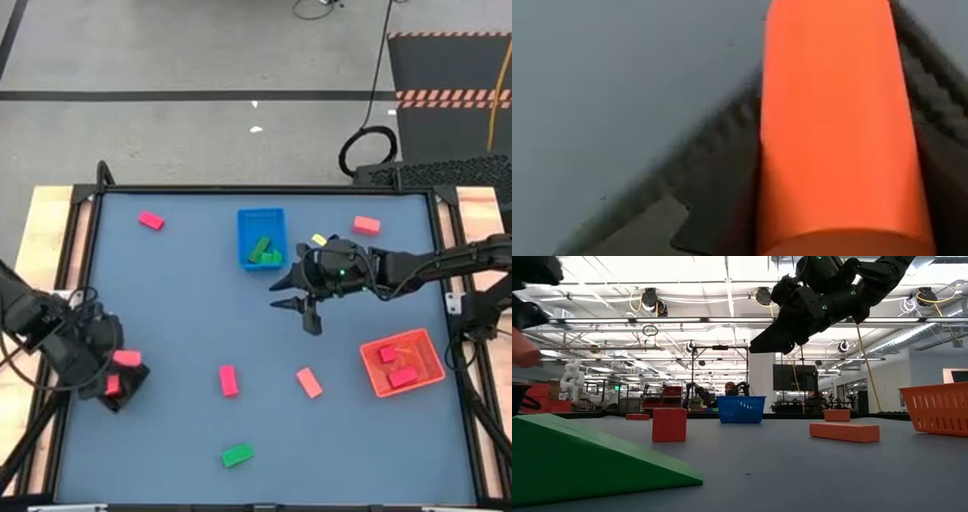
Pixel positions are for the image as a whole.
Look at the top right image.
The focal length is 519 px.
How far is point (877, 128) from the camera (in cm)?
9.0
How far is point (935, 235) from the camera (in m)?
0.08
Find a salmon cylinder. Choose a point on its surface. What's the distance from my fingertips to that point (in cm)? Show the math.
Where the fingertips would meet: pixel (836, 148), depth ≈ 11.0 cm
Salmon cylinder: pixel (831, 149), depth ≈ 8.6 cm
Forward = object depth − fingertip depth = 8.6 − 11.0 = -2.4 cm
Right of the fingertips ≈ -0.3 cm
Down from the fingertips ≈ -0.4 cm
Straight-line distance = √(forward² + right² + down²) = √((-2.4)² + (-0.3)² + (-0.4)²) = 2.5 cm
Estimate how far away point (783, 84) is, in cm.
10.0
